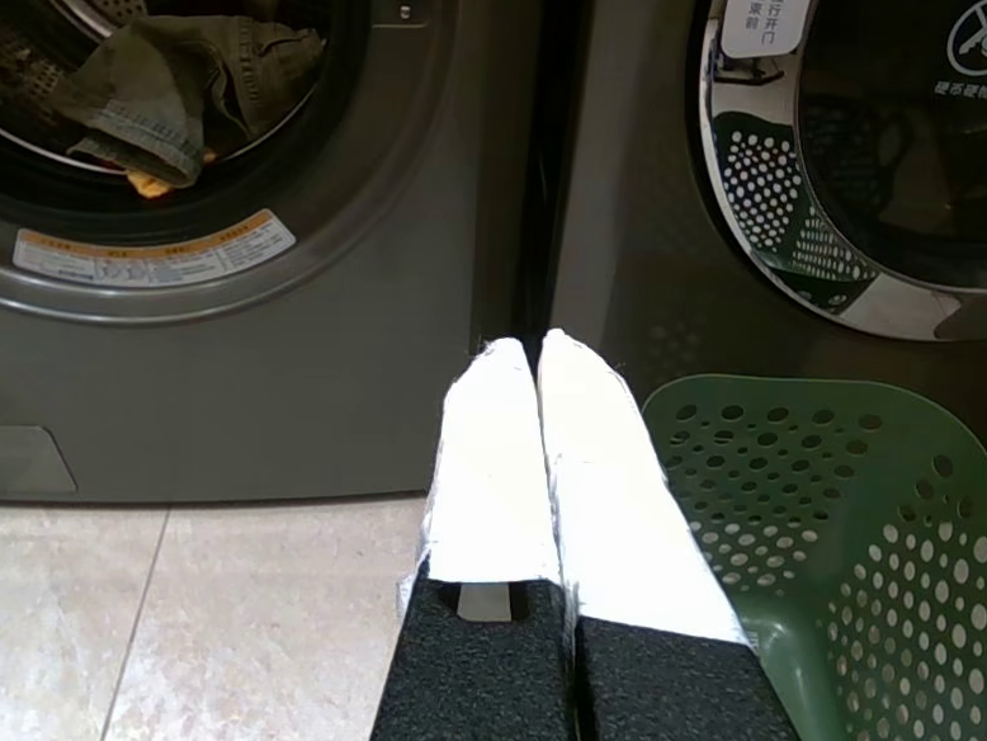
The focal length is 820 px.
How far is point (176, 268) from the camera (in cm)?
71.5
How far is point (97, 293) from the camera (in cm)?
71.6
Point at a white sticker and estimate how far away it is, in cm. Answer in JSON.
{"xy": [217, 255], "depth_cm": 71.2}
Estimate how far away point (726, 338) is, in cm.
74.3
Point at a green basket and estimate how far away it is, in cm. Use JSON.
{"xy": [860, 522], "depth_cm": 73.7}
